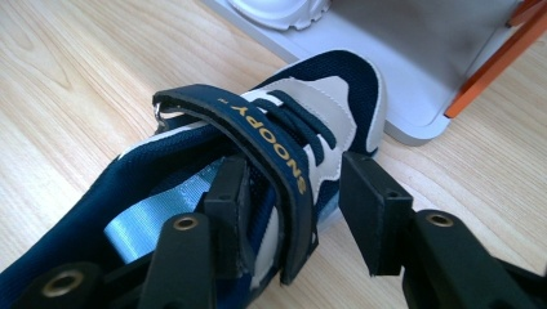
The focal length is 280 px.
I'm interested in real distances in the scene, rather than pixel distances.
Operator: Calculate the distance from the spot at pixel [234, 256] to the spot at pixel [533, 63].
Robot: 29.4 centimeters
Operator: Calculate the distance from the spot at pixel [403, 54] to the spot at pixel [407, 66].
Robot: 1.1 centimeters
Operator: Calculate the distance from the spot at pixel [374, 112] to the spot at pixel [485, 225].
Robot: 11.1 centimeters
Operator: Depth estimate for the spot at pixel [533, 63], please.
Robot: 23.1 centimeters
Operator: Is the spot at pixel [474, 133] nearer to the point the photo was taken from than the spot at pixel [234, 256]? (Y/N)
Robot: N
